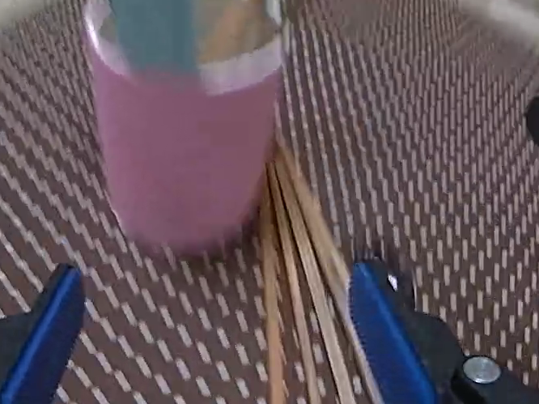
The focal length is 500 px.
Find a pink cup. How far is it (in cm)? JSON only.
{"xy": [185, 145], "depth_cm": 19.2}
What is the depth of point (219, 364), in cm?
20.6
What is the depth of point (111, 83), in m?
0.185
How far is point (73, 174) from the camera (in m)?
0.271
